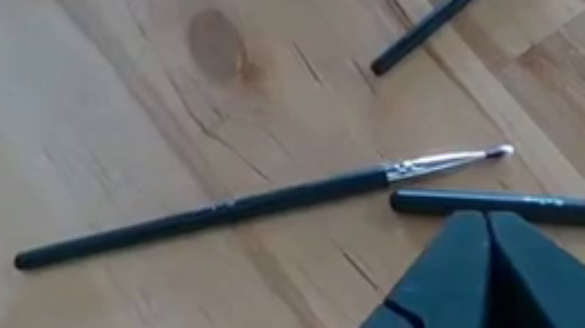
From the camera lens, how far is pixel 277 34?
23.7 cm

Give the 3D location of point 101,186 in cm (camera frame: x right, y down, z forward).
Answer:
(-5.3, 0.6, 22.4)

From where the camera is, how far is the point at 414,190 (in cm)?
21.2

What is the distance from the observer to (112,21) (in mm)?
243

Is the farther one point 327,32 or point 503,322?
point 327,32

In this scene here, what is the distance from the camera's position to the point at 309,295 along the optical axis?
0.677ft

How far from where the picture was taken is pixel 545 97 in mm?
220

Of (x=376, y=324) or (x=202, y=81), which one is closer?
(x=376, y=324)

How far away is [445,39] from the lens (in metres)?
0.23

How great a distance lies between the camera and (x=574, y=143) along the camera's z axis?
21.4 cm

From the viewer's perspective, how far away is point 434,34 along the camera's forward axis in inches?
9.13

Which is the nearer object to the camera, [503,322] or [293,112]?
[503,322]

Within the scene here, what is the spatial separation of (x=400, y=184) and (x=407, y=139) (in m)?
0.01

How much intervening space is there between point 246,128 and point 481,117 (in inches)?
2.83

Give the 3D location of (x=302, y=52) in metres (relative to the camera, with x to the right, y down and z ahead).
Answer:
(0.004, -0.036, 0.234)

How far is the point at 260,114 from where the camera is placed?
0.23 metres

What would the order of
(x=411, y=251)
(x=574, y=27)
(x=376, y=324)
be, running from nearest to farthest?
(x=376, y=324) < (x=411, y=251) < (x=574, y=27)

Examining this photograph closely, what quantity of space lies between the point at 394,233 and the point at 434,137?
0.107 ft

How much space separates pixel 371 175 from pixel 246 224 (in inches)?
1.51

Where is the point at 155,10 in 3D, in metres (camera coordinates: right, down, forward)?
(-0.043, -0.050, 0.244)

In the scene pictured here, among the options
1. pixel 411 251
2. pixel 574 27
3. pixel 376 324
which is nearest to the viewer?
pixel 376 324

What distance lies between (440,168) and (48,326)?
11.6 cm

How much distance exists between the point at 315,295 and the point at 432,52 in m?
0.09
